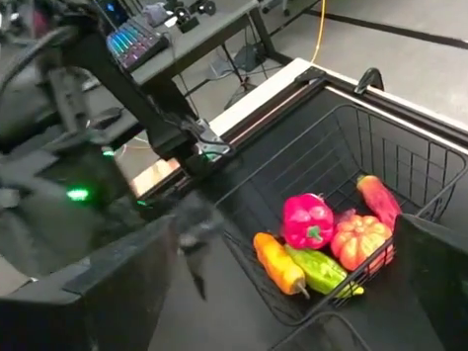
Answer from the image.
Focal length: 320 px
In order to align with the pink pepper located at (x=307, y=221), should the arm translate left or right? right
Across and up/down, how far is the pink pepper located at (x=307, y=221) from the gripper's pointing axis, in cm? right: 5.1 cm; down: 15.7 cm
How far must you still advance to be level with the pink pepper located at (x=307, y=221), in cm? 28.7 cm
